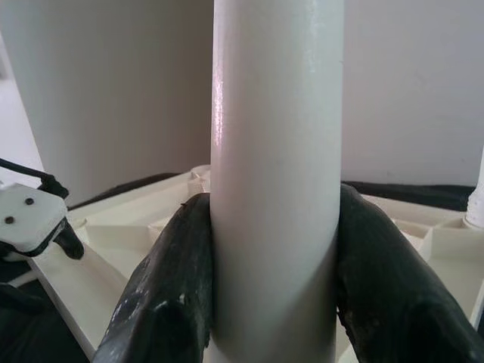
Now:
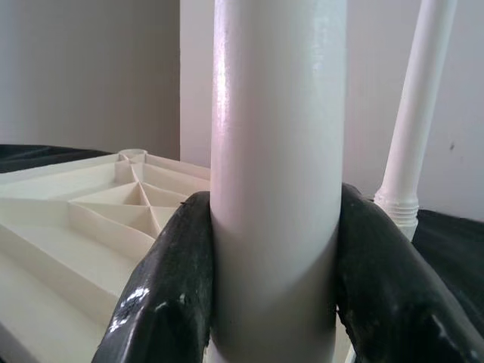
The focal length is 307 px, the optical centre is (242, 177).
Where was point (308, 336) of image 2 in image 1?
on the gripper
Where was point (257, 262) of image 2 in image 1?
moved
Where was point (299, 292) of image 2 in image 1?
moved
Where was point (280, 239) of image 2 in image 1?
moved
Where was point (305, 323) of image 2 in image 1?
on the gripper
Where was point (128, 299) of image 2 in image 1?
on the gripper
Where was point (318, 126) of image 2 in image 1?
moved
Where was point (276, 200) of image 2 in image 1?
moved
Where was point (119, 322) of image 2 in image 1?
on the gripper
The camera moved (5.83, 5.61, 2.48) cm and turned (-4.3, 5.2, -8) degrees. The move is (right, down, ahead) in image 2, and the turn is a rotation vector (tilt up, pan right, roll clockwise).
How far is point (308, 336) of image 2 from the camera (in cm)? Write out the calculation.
Same point in image 1: it moves with the camera, so can't triangulate
Estimated depth ≈ 6.9 cm
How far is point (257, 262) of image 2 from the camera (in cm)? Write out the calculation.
Same point in image 1: it moved, so can't triangulate
Estimated depth ≈ 6.6 cm
